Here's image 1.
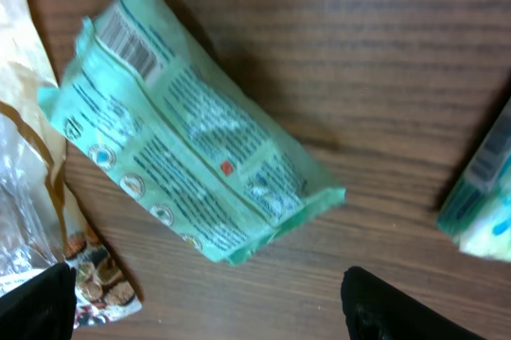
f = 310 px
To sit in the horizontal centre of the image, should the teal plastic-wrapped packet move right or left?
right
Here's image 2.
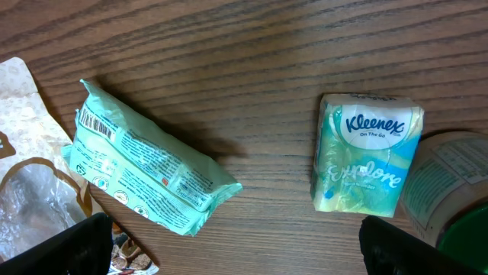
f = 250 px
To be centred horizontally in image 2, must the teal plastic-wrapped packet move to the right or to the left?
right
